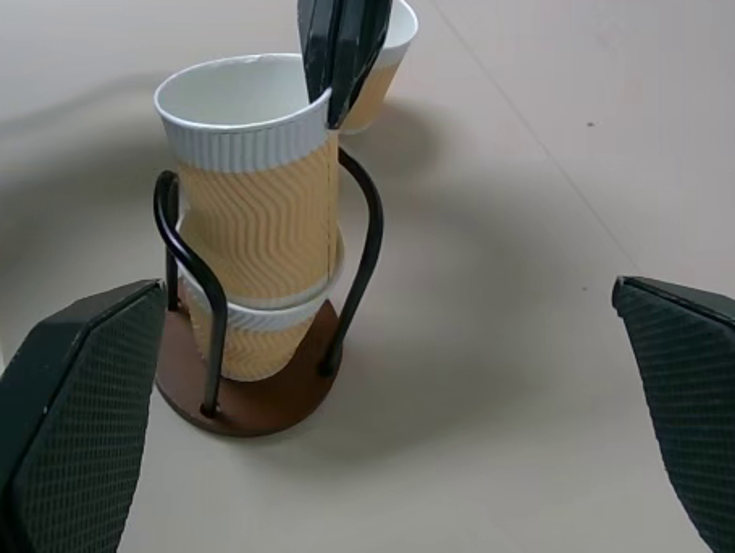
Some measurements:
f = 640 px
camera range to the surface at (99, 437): 0.073 meters
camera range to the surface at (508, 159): 0.479 meters
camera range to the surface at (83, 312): 0.079 meters
